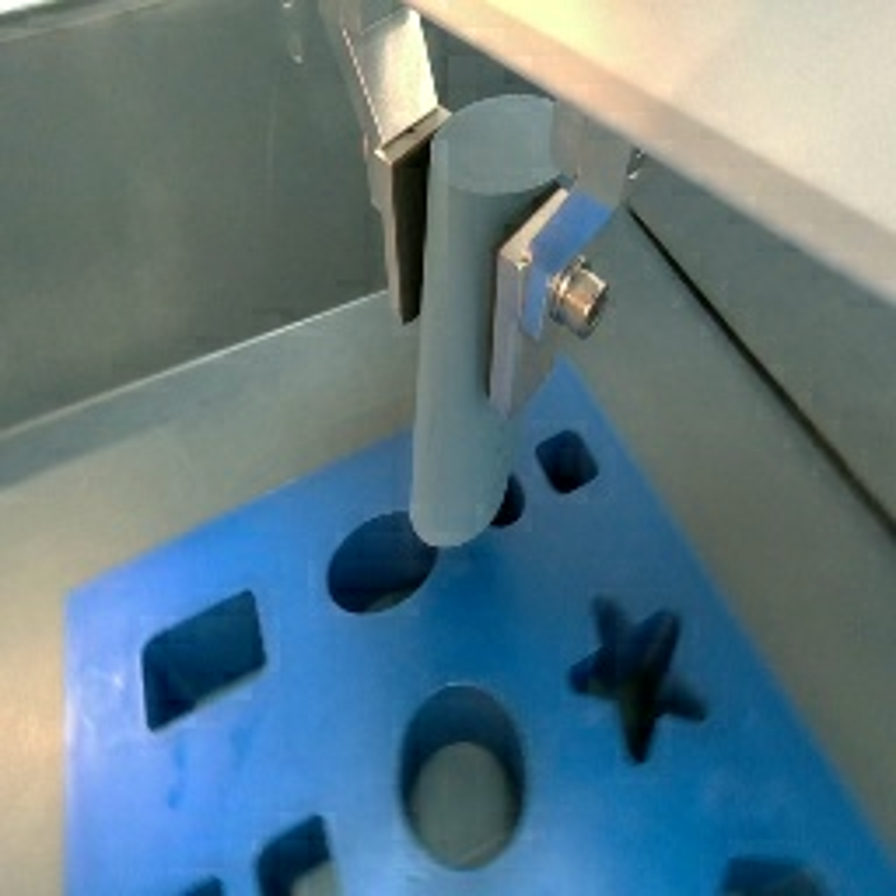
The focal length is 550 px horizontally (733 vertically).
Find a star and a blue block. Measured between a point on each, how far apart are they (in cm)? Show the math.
Star: at (631, 663), depth: about 20.7 cm
Blue block: at (253, 708), depth: about 18.7 cm
Offset in the image plane: about 13.7 cm
Depth offset = 20.7 - 18.7 = 2.0 cm
Total distance = sqrt(offset in the image plane^2 + depth offset^2) = sqrt(13.7^2 + 2.0^2) = 13.8 cm
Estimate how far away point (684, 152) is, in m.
0.07
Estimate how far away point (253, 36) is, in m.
0.29
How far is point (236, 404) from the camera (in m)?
0.33
